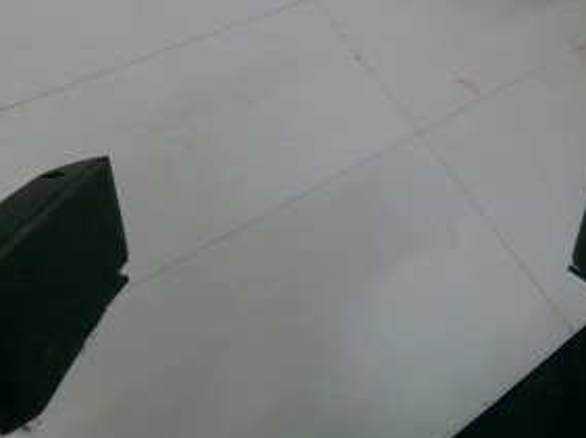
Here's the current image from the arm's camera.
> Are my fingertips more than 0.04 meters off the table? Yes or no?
Yes.
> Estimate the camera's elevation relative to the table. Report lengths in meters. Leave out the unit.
0.171
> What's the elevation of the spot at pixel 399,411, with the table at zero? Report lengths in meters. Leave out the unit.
0.000
